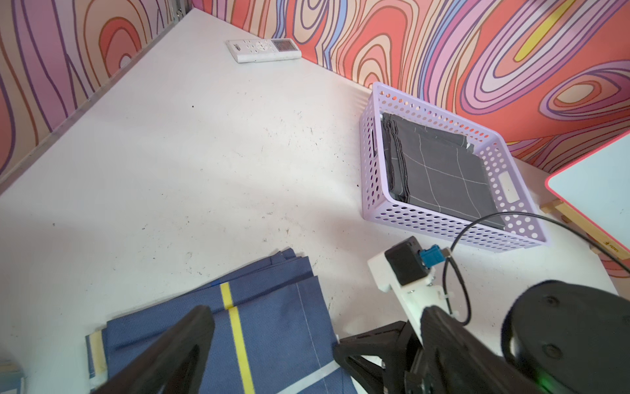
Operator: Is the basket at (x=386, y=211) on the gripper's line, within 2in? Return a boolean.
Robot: False
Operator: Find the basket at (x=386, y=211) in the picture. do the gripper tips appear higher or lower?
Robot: Lower
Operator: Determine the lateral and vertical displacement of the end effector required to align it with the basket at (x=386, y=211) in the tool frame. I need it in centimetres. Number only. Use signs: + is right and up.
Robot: (10.7, -8.4)
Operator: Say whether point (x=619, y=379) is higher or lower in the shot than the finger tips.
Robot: Lower
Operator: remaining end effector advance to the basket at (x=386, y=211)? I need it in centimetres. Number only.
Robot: 22.3
